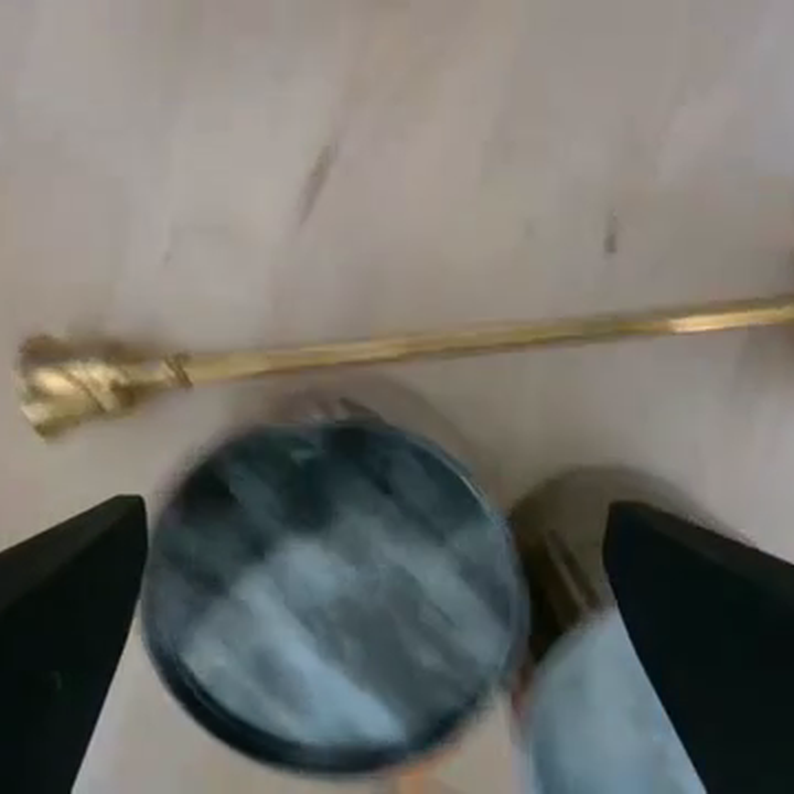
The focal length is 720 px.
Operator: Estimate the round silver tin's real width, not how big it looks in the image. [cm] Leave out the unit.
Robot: 7.7
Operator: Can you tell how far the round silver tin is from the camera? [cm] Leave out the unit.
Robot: 14.6
